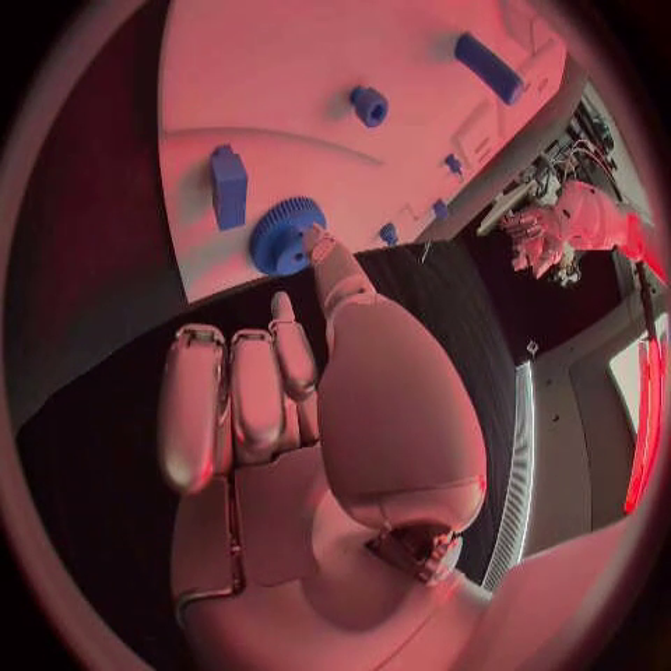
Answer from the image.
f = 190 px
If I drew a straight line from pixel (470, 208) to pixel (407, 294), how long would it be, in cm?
Approximately 50.2 cm
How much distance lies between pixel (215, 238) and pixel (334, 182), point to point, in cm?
Approximately 8.6 cm
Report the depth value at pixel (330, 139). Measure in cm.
Approximately 7.5 cm
